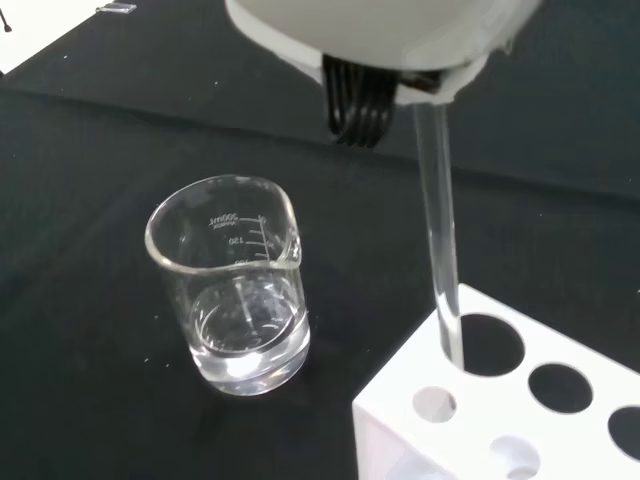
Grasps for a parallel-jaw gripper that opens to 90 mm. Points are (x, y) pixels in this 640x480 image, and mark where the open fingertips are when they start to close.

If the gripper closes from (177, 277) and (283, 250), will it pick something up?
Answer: No

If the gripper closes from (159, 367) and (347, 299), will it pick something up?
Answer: No

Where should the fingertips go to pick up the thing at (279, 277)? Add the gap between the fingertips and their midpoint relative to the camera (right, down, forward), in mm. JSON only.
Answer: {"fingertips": [[138, 289], [318, 239]], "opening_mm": 90, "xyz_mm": [-45, 11, 299]}

